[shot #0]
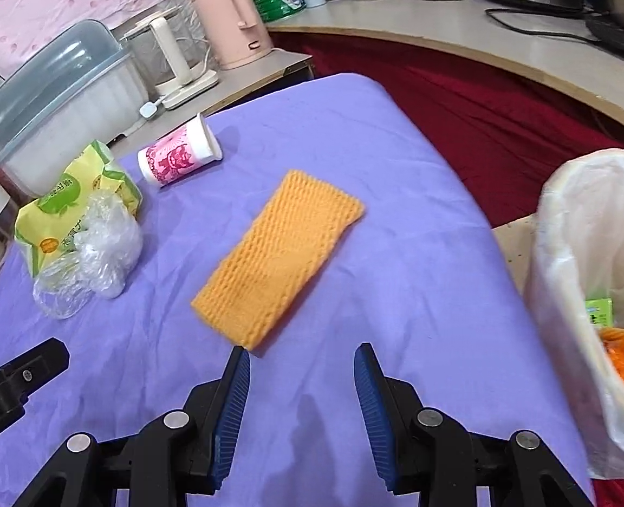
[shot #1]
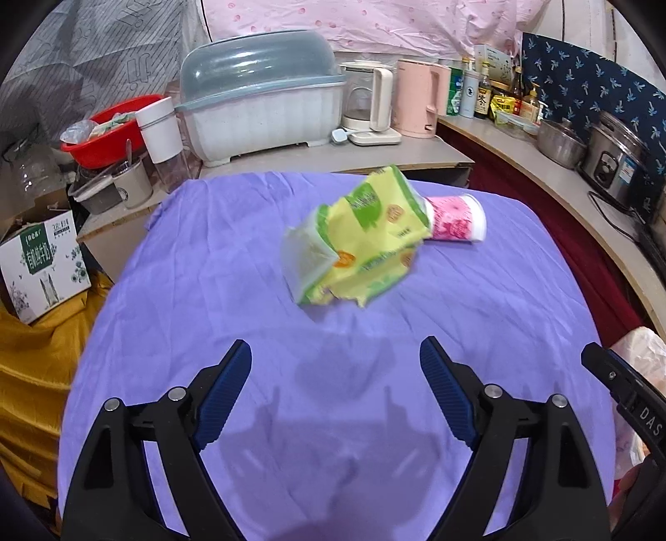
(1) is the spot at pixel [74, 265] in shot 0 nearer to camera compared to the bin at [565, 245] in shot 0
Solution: No
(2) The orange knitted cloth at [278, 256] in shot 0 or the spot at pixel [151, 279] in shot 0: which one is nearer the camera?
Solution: orange knitted cloth at [278, 256] in shot 0
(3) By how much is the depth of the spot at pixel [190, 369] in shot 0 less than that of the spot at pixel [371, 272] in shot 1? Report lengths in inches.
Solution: 1.3
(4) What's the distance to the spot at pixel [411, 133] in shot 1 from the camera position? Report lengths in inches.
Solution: 25.9
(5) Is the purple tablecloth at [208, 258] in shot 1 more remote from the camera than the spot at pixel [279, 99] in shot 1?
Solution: No
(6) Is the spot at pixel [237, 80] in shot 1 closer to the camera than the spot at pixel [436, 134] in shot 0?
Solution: Yes
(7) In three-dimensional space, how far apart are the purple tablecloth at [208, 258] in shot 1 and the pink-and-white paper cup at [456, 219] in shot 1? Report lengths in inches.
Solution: 12.0
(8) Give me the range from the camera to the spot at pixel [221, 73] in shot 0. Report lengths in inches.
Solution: 28.2
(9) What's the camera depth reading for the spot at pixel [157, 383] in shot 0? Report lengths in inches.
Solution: 7.8
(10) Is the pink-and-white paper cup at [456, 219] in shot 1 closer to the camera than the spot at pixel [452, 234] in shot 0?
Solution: No
